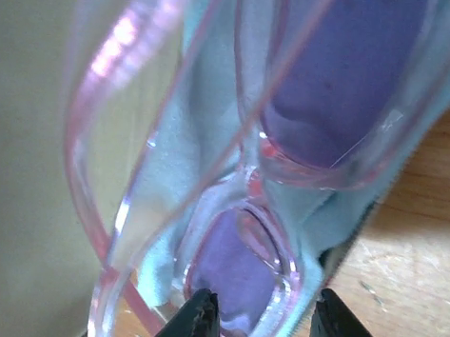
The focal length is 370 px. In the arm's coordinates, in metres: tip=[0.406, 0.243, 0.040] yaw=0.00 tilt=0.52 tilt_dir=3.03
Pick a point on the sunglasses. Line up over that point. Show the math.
Sunglasses: at (344, 53)
Going straight down, the gripper lands at: (284, 277)
Error right in the picture ≈ 0.009 m
Error up in the picture ≈ 0.059 m
Picture right, in the arm's axes = (cos(yaw), sin(yaw)) = (cos(0.00), sin(0.00)) = (1.000, 0.000)
Picture up, in the arm's axes = (-sin(yaw), cos(yaw)) = (0.000, 1.000)
Move = error right × picture right + error up × picture up = 0.009 × (1.000, 0.000) + 0.059 × (0.000, 1.000) = (0.009, 0.059) m
Goal = tip + move = (0.406, 0.243) + (0.009, 0.059) = (0.415, 0.302) m
Length of the move = √(0.009² + 0.059²) = 0.060 m
Already lined up (within 0.02 m)? 0.060 ≥ 0.02, so no
